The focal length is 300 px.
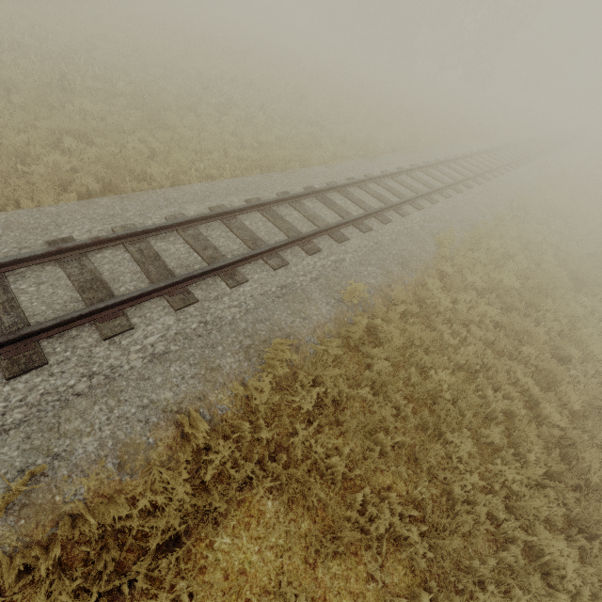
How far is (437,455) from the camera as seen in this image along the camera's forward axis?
4.68 m

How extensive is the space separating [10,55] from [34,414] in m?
15.7

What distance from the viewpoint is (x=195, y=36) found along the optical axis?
73.5 ft

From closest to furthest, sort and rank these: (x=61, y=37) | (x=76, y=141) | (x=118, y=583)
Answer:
(x=118, y=583) → (x=76, y=141) → (x=61, y=37)

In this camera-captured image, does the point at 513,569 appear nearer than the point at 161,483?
No

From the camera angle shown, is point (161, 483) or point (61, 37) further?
point (61, 37)

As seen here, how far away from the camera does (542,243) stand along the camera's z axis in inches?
480

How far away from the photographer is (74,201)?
6.57m

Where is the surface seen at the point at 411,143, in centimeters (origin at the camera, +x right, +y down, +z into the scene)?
(567, -809, 1545)

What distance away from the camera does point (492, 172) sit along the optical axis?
51.4 ft

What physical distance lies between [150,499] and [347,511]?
8.56 ft

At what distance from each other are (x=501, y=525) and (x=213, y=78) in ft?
65.5

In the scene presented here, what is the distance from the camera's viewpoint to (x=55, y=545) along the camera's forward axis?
3.08 m

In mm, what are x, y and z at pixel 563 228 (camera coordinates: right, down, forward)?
(11771, -3264, 13477)

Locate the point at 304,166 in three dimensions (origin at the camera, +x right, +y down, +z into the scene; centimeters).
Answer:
(13, -515, 1155)

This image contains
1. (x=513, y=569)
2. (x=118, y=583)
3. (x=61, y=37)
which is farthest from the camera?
(x=61, y=37)

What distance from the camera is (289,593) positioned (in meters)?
3.26

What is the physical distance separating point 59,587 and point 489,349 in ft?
27.5

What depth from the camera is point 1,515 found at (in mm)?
3012

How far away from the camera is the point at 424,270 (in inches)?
332

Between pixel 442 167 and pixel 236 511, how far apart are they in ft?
51.7

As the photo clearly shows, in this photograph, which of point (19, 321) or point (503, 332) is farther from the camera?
point (503, 332)
